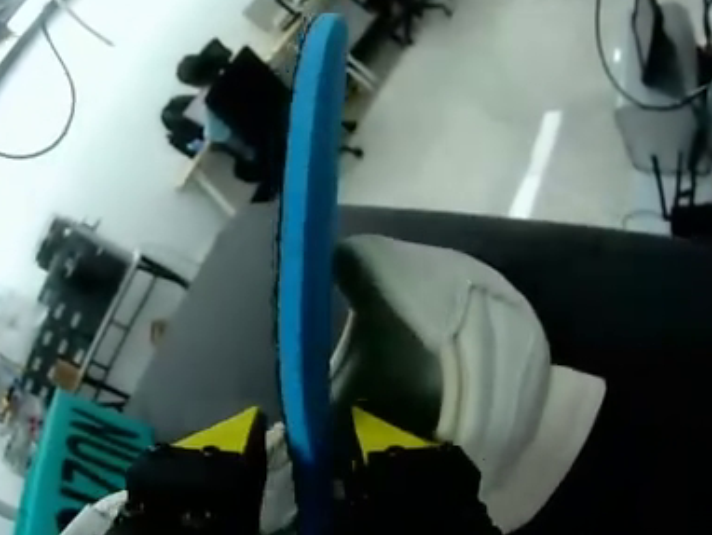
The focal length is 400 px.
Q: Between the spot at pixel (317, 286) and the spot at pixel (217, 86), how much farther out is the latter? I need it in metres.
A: 1.63
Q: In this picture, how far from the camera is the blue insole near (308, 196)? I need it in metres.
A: 0.08
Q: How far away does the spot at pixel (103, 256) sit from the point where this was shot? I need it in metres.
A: 2.12
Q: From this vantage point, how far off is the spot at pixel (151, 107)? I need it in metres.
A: 2.53
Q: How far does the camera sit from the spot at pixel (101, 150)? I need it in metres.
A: 2.39
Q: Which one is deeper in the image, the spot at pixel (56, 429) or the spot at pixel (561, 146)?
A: spot at pixel (561, 146)
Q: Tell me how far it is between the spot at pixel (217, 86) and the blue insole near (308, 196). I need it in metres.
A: 1.97
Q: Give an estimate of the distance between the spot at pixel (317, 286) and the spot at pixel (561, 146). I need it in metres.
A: 1.37
